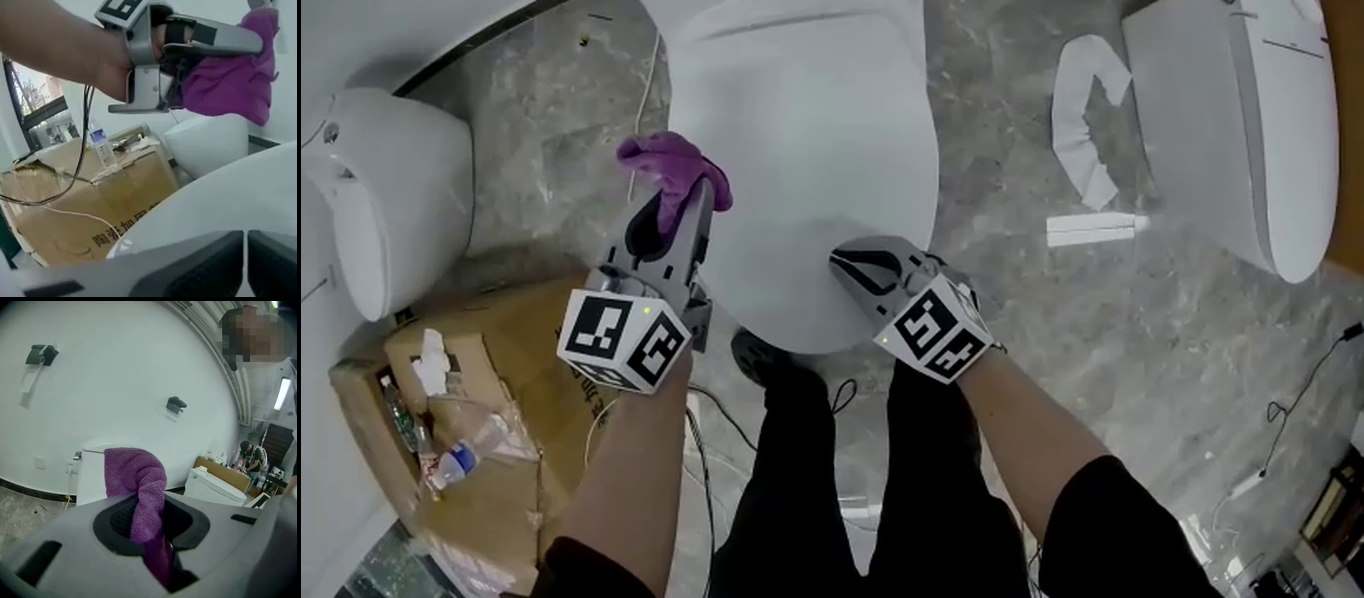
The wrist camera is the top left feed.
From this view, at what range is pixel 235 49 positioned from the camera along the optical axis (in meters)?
0.159

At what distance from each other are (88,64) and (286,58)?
0.982 meters

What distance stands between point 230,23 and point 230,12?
0.276ft

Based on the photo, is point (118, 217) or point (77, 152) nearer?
point (118, 217)

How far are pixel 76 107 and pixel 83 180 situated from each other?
1.273 metres

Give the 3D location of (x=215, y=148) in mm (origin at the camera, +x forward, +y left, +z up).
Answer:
(1208, -452, -2)

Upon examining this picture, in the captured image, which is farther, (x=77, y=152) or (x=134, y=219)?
(x=77, y=152)

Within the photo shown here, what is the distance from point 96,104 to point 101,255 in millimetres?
1406

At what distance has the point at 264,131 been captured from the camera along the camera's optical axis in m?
1.251

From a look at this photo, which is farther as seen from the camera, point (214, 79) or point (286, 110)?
point (286, 110)

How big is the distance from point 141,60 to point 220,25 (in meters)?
0.090

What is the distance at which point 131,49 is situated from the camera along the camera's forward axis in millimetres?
185

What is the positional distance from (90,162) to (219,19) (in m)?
1.431

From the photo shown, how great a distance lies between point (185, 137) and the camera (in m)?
1.243

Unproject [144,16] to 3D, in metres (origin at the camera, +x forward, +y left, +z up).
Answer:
(0.174, 0.015, 0.133)

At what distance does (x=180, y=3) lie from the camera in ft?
5.285

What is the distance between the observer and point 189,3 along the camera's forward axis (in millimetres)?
1600

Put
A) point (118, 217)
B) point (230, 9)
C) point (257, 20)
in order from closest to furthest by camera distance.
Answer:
point (257, 20) → point (118, 217) → point (230, 9)

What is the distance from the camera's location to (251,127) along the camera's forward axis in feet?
4.706

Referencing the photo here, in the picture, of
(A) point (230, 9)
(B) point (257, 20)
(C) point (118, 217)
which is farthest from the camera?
(A) point (230, 9)

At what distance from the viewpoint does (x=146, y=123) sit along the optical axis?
6.218 feet

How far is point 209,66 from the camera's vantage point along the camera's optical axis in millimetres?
189

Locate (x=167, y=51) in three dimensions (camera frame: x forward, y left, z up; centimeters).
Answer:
(19.0, -1.4, 10.5)
